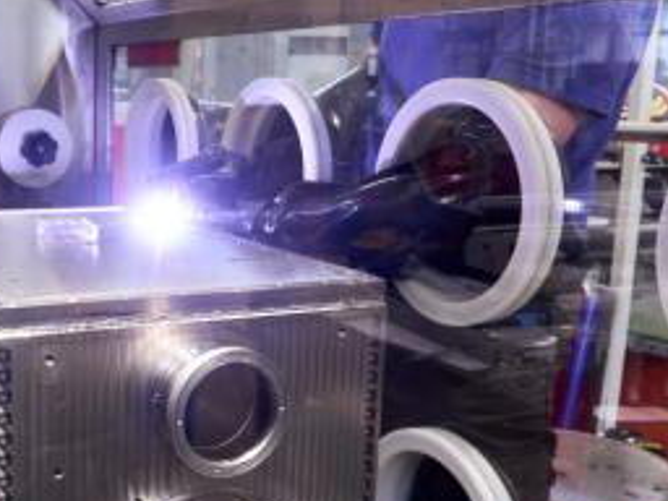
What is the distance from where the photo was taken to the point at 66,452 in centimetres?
76

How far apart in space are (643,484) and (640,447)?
1.4 inches

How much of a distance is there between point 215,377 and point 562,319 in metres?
0.40

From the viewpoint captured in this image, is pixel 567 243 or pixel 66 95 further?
pixel 66 95

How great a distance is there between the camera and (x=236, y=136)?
4.89 ft

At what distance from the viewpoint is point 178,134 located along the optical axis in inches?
66.3

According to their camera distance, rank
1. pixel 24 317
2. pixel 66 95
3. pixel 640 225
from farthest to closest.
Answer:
pixel 66 95
pixel 640 225
pixel 24 317

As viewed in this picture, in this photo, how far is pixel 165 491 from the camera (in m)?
0.82

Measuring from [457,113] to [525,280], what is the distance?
0.20 meters

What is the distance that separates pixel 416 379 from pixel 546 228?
0.25 meters

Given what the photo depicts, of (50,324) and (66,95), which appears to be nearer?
(50,324)

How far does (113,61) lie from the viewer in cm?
199

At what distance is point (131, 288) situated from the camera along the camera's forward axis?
0.80 m

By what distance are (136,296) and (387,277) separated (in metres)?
0.46

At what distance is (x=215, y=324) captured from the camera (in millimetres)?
819

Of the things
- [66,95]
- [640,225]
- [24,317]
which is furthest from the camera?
[66,95]

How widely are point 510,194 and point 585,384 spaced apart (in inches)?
8.3

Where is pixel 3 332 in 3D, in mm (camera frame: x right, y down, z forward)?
(-260, 65, 717)

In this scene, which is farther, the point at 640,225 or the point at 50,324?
the point at 640,225

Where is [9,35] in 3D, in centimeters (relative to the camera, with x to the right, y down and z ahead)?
(-68, -46, 192)

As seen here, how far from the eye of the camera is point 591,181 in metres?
1.02

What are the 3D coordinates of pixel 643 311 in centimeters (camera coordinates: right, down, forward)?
(27, 6, 95)

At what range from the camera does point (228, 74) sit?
1549 mm
